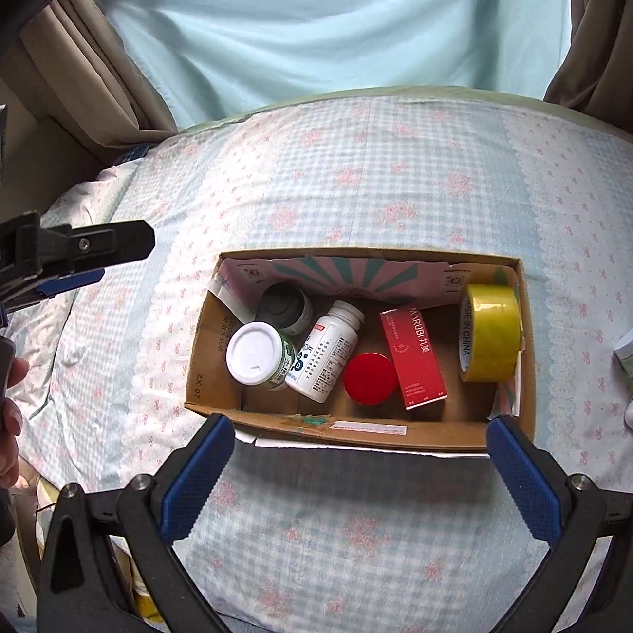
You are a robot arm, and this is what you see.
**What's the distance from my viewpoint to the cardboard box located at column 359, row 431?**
9.4 inches

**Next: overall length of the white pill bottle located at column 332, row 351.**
4.2 inches

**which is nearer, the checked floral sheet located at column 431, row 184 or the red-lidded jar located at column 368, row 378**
the red-lidded jar

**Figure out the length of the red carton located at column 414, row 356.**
4.0 inches

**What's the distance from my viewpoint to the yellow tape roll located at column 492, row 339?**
9.2 inches

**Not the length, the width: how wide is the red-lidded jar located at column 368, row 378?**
2.1 inches

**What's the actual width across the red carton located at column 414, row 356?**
1.6 inches

